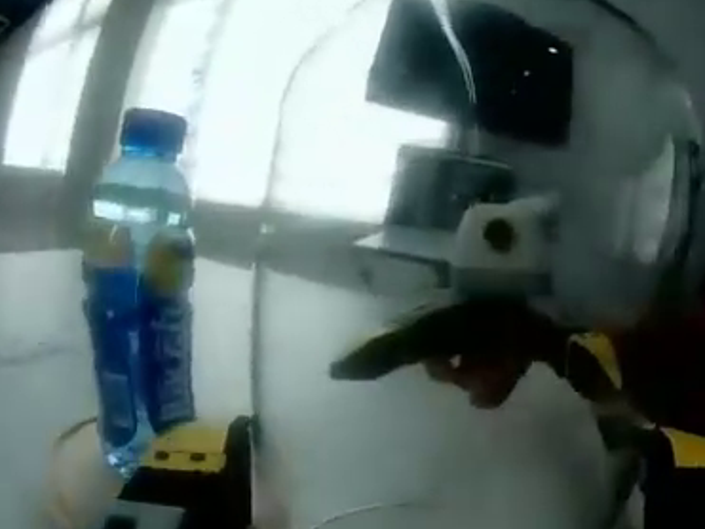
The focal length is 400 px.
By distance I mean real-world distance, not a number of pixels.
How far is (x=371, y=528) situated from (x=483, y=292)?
0.173 metres

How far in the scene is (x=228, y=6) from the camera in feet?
5.290

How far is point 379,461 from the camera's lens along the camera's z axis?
0.300 m

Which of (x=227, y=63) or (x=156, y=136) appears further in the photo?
(x=227, y=63)

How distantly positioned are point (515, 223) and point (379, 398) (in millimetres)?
255

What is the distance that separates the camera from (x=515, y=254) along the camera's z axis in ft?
0.817

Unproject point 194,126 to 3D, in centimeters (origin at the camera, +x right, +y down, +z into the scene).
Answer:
(-75.1, -60.7, 167.5)

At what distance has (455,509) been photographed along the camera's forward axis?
0.774 feet

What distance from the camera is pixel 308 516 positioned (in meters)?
0.226

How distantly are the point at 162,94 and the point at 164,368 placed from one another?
2.049m

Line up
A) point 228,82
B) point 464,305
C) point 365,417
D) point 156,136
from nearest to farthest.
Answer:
point 156,136, point 464,305, point 365,417, point 228,82

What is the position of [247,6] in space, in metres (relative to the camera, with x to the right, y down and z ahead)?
(-0.563, -1.167, 1.566)

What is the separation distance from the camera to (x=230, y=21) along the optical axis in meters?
1.604

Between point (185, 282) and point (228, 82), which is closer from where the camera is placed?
point (185, 282)

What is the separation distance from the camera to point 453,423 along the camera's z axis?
0.367 metres

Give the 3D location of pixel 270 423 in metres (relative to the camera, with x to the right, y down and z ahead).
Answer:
(-0.082, 0.144, 0.350)

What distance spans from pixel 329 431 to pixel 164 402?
0.606 feet

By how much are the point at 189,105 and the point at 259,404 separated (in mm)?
1722

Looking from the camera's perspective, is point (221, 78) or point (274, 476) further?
point (221, 78)

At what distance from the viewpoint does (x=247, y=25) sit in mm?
1561

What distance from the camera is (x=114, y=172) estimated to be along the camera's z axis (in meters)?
0.172

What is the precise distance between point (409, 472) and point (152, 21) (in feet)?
8.407

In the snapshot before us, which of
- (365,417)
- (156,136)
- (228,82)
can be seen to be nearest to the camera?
(156,136)
